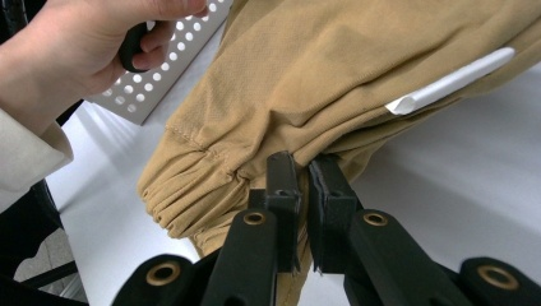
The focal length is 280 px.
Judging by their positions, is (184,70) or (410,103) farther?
(184,70)

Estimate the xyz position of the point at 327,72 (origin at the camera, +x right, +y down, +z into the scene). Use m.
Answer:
(0.022, -0.031, 0.105)

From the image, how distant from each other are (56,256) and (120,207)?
4.899ft

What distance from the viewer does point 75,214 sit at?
1.021 feet

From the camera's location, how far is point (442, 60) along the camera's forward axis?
88 millimetres

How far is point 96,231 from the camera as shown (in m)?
0.282

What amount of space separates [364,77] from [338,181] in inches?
1.49

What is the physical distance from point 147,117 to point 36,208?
3.700 feet

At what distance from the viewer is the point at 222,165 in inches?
4.89

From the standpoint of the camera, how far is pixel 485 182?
0.145 meters

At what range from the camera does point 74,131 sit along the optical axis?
399mm

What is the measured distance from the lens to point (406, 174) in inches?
6.55

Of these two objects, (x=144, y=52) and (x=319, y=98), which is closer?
(x=319, y=98)

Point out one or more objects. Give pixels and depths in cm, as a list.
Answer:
- basket wall (158, 77): 31.4 cm
- white stick (449, 80): 8.5 cm

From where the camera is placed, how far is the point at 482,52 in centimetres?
8.5

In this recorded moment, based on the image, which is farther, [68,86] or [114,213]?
[114,213]

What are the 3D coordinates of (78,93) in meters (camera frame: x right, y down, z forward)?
(-0.143, -0.044, 0.206)

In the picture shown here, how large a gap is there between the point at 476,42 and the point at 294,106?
0.202 ft
